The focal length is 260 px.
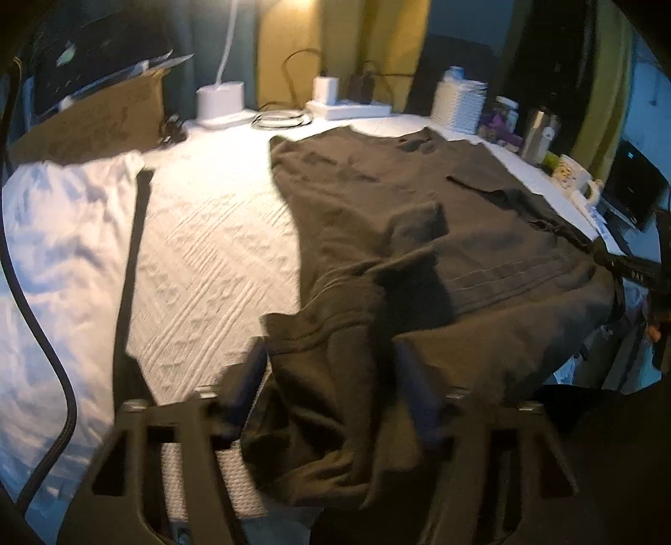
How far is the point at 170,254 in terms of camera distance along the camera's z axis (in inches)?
6.81

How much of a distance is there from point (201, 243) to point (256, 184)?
0.315ft

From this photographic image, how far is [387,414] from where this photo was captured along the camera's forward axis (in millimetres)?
103

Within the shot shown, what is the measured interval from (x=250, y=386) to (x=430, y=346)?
87 mm

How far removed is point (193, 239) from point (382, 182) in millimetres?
202

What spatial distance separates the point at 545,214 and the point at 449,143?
229 mm

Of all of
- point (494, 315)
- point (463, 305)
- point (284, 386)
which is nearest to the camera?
point (284, 386)

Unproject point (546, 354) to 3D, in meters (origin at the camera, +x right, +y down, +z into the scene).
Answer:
(0.142, 0.051, 0.123)

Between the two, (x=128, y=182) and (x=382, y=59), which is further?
(x=382, y=59)

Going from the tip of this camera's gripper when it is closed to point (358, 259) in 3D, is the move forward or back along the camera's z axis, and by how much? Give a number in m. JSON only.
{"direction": "forward", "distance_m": 0.047}

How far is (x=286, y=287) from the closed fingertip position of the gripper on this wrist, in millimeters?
57

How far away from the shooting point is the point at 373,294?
4.85 inches

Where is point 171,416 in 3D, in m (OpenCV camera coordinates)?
(-0.051, 0.043, 0.060)

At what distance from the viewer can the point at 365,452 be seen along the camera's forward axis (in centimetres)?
9.1

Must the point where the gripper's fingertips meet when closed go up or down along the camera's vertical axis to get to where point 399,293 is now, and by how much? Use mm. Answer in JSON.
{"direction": "up", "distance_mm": 25}

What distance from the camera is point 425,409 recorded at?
0.241ft

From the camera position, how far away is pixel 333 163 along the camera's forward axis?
268mm

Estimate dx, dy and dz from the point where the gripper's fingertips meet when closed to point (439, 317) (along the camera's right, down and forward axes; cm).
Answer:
(7.1, -0.8, 3.1)

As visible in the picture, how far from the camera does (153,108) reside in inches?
9.84

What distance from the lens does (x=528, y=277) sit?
20.2 centimetres

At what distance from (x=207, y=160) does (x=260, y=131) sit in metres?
0.12

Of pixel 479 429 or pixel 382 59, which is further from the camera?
pixel 382 59

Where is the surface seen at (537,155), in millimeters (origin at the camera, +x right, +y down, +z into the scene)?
(497, -299, 428)

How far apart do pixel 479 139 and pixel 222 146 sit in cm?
58.0

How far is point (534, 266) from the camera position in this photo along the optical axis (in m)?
0.21

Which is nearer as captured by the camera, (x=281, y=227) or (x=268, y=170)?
(x=281, y=227)

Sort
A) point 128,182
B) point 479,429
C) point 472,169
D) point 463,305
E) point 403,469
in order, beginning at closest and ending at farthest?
point 479,429, point 403,469, point 463,305, point 128,182, point 472,169
